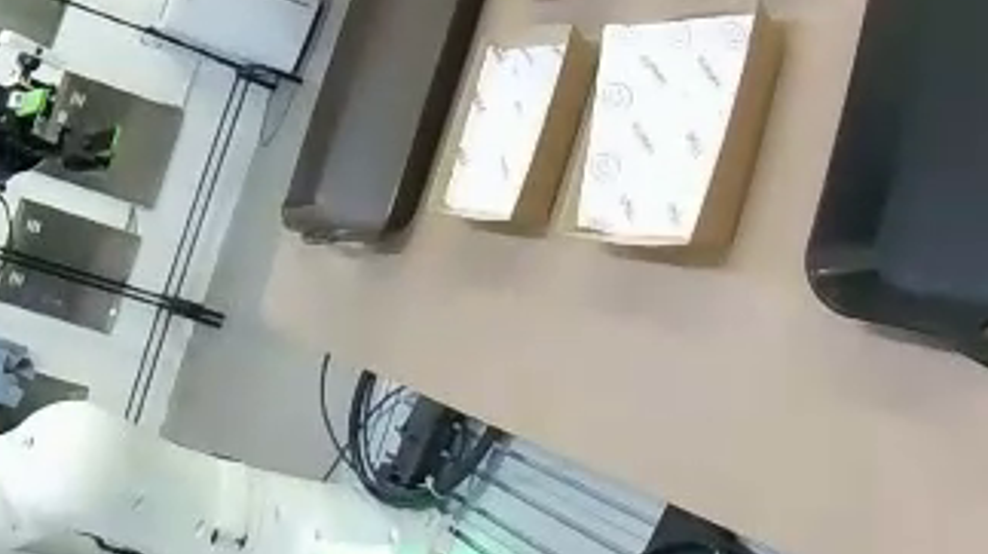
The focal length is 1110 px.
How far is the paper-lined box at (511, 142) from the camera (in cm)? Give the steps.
Real span ≈ 14.4 cm
Edge pixels: (487, 222), (546, 32)
Apparent span = √((546 - 487)² + (222 - 32)²) = 199 px
Distance = focal length · real span / apparent span = 1110 · 14.4 / 199 = 80.3 cm
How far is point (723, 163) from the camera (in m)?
0.559
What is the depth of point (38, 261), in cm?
428.9
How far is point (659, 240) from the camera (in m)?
0.580
